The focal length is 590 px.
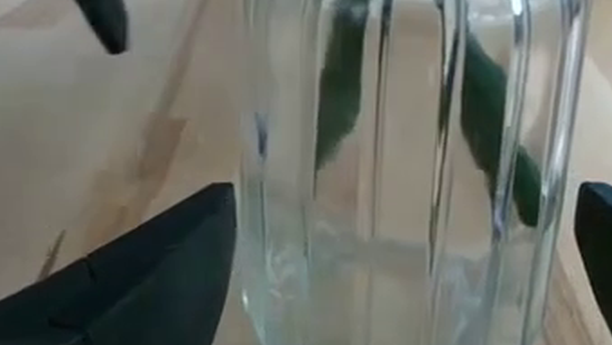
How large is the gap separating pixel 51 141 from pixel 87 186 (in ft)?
0.093

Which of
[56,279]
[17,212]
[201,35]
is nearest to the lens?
[56,279]

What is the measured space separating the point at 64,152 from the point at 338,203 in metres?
0.126

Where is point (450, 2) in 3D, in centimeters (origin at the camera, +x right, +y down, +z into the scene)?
(1.9, -2.3, 7.5)

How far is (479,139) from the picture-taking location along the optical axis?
85mm

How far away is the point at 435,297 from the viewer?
10.1cm

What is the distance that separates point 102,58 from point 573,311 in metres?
0.189

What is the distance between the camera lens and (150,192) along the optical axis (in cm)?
17.5

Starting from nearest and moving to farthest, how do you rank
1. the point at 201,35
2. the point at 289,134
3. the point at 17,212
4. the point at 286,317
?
1. the point at 289,134
2. the point at 286,317
3. the point at 17,212
4. the point at 201,35

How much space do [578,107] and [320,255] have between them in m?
0.142

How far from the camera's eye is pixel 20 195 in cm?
17.6

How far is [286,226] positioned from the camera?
0.337 ft

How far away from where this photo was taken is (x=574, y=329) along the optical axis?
0.134 m

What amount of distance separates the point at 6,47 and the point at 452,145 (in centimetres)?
21.6

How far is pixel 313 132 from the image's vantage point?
0.090 meters

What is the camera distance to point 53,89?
21.8 cm

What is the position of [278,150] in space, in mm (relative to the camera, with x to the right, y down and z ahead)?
(-4, -4, 97)

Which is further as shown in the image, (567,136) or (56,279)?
(567,136)

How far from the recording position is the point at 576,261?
0.149 meters

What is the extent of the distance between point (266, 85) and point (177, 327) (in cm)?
3.8

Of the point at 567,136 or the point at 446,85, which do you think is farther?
the point at 567,136

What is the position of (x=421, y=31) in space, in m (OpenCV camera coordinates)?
(0.016, -0.019, 0.077)

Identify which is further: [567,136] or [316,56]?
[567,136]
